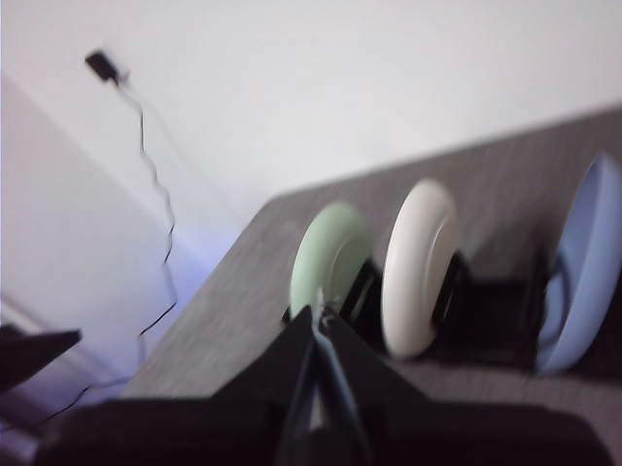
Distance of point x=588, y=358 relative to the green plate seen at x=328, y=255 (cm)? They're about 29.0 cm apart.
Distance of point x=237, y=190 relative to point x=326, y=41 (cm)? They're about 55.7 cm apart.
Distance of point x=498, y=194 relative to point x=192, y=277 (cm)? They're about 127.8 cm apart.
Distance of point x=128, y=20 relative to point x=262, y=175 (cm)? They're about 45.5 cm apart.
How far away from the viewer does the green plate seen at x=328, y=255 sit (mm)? It's roughly 548 mm from the lens.
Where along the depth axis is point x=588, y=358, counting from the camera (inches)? Somewhere near 16.3 in.
